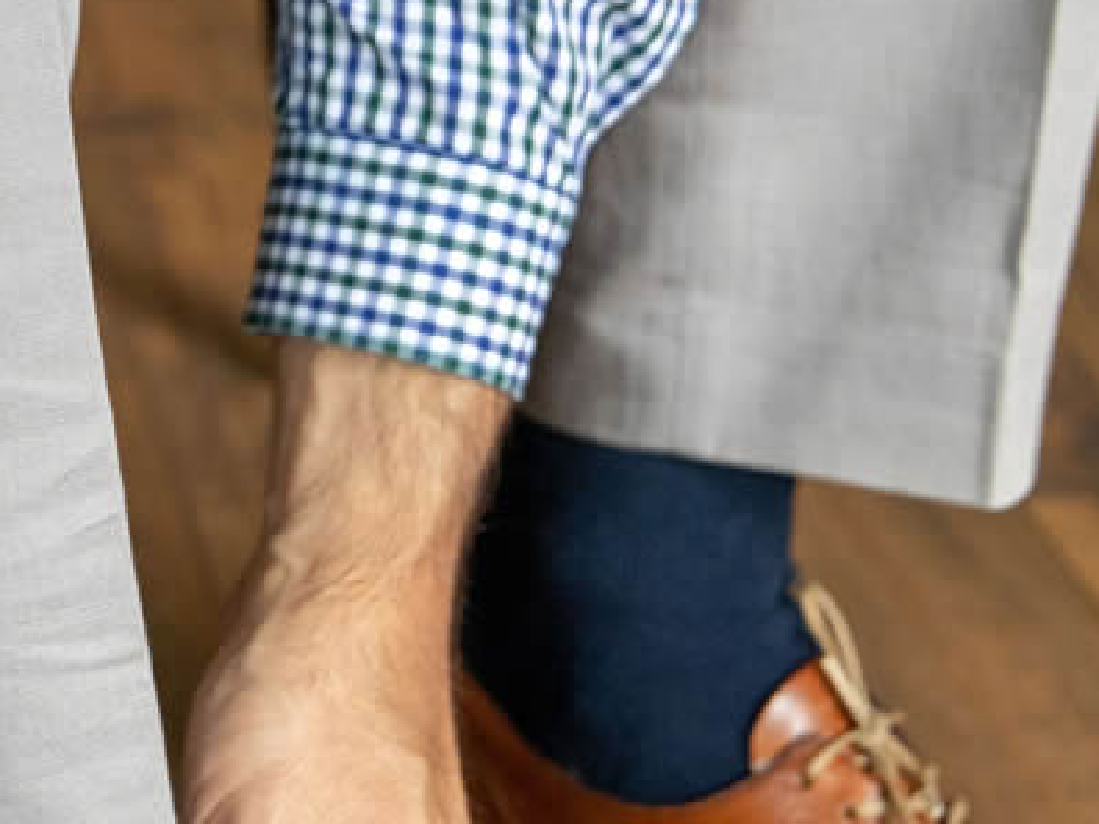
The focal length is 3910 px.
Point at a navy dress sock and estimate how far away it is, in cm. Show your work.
Pixel: (631, 611)
Edge pixels: (537, 423), (711, 792)
Apparent span = sqrt((711 - 537)^2 + (792 - 423)^2) = 408 px
Real span: about 10.5 cm
Distance from the camera = focal length * real span / apparent span = 3910 * 10.5 / 408 = 100.6 cm
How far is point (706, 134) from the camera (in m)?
0.967
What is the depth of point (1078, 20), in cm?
94.4
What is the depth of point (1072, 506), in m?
1.295
